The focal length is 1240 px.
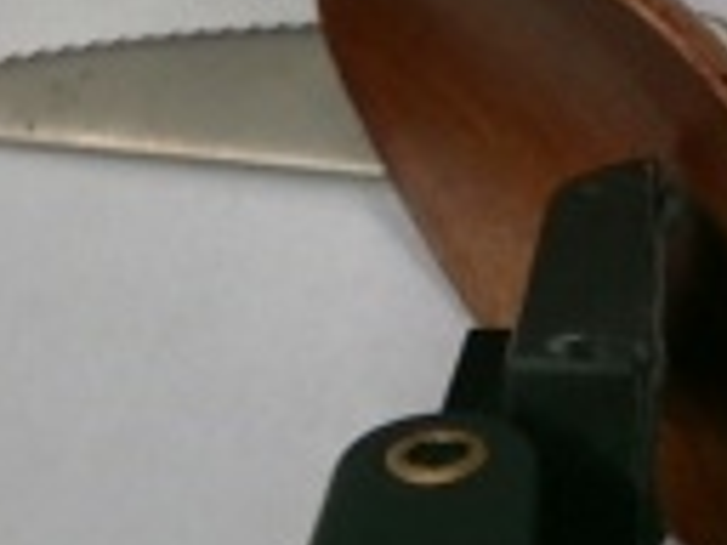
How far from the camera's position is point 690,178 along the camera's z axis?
88 mm

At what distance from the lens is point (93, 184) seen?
0.136 metres

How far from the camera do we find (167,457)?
12.5 cm

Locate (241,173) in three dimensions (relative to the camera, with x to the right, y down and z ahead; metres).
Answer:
(-0.012, -0.010, 0.132)

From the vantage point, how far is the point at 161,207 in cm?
13.3

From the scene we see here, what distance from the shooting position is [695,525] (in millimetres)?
91

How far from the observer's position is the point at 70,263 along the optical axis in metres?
0.134

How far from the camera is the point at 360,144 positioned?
0.421ft

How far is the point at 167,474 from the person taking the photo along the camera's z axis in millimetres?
124

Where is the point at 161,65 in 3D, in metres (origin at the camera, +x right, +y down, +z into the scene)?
(-0.021, -0.022, 0.138)

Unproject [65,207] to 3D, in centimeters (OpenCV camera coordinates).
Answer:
(-2.9, -0.7, 13.7)

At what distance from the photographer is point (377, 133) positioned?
10.9 cm
